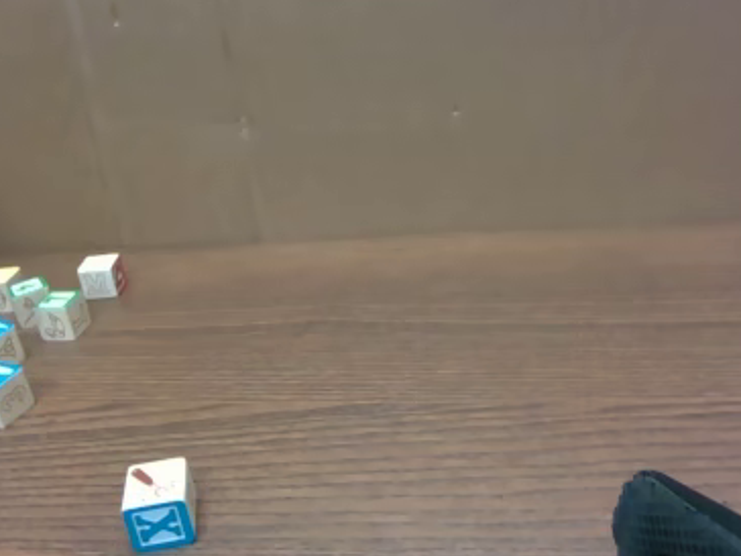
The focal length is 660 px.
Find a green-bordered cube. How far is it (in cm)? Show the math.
Location: (66, 314)
Endpoints: (61, 291), (65, 340)
Span in the image = √((65 - 61)² + (340 - 291)²) = 49 px
True span ≈ 3.9 cm
Depth = focal length · true span / span in the image = 660 · 3.9 / 49 = 52.5 cm
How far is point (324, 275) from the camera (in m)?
0.574
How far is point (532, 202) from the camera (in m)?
0.597
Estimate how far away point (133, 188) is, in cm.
65.5
